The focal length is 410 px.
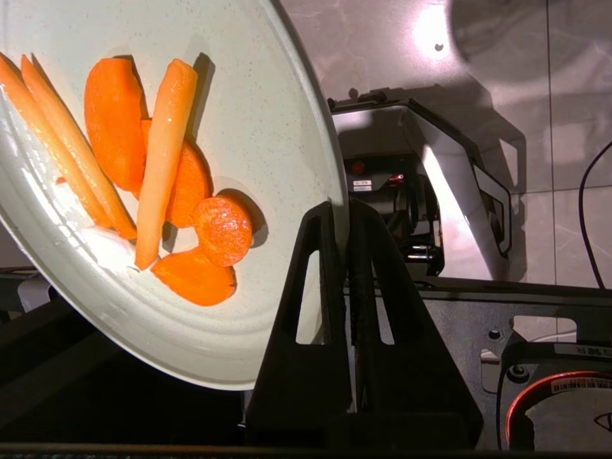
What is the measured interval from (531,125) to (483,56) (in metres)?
0.198

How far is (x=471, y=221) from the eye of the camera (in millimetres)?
848

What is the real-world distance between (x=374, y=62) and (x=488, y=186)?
43.7cm

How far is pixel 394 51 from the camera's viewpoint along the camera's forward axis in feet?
3.322

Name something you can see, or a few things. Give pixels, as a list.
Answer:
- dish (255, 128)

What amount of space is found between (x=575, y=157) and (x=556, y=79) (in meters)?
0.190

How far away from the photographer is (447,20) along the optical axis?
941 mm

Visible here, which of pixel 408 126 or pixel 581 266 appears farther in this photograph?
pixel 581 266

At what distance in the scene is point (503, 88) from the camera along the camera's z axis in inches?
37.59

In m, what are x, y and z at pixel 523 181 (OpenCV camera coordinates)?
(0.547, -0.121, 1.023)

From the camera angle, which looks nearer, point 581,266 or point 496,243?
point 496,243

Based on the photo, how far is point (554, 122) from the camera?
37.12 inches

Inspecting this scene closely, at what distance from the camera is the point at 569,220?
102.6 cm

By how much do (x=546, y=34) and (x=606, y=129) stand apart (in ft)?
0.828

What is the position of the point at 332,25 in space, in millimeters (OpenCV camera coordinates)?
(67, -518, 1042)

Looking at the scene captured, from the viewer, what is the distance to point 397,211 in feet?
3.126

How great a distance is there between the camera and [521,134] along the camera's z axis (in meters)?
0.982
